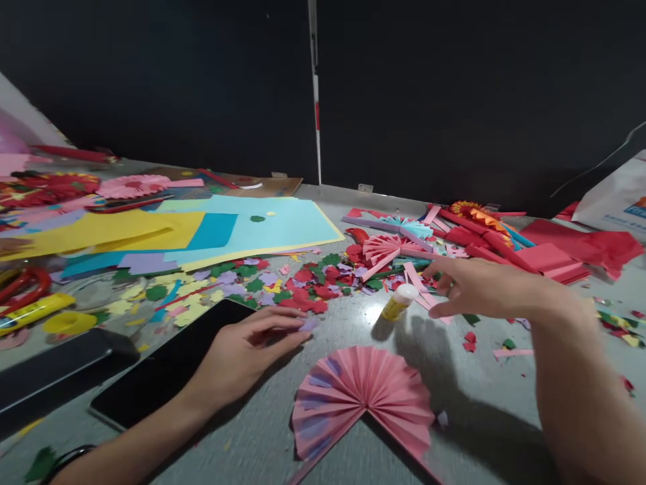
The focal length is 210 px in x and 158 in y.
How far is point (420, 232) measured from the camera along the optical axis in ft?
1.43

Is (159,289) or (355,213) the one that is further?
(355,213)

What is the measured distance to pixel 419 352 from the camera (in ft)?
0.92

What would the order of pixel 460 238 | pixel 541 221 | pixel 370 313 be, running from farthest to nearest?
pixel 541 221
pixel 460 238
pixel 370 313

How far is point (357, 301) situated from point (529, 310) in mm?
250

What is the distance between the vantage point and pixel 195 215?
1.826 feet

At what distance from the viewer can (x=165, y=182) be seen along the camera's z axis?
665mm

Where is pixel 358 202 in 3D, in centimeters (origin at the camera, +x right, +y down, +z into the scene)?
(11.2, -16.0, 62.7)

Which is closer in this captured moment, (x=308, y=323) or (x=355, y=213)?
(x=308, y=323)

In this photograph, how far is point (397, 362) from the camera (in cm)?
26.5

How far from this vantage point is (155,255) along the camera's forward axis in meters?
0.46

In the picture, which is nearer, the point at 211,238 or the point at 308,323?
the point at 308,323

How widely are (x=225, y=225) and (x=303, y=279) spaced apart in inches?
9.93

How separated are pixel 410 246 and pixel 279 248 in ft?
0.88

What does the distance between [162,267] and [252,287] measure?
6.55 inches

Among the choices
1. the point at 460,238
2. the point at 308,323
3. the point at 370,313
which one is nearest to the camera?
the point at 308,323

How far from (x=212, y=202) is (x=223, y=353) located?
482mm

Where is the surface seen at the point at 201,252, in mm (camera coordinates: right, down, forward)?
(-217, 25, 456)

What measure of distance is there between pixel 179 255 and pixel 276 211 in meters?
0.22

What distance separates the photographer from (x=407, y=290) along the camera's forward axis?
0.846ft

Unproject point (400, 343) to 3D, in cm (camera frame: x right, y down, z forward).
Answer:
(11.4, 19.6, 29.3)

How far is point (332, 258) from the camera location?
1.389ft

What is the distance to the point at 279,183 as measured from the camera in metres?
0.68
